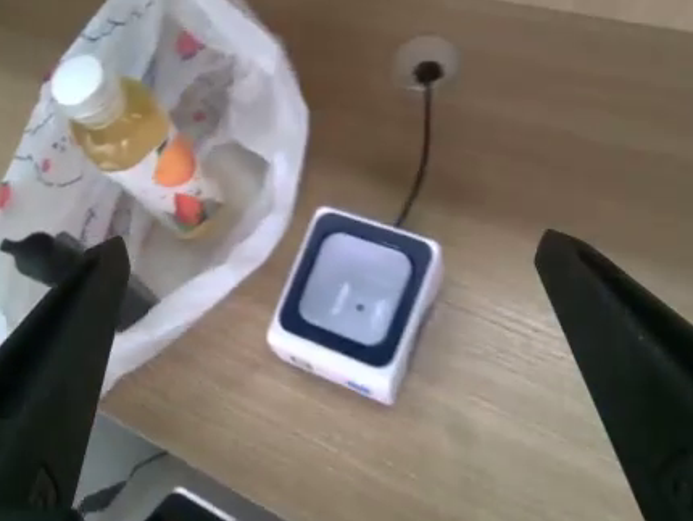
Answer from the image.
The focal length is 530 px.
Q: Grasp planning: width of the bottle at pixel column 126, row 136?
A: 5.7 cm
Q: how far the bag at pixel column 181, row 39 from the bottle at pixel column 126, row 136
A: 17.9 cm
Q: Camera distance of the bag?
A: 46.9 cm
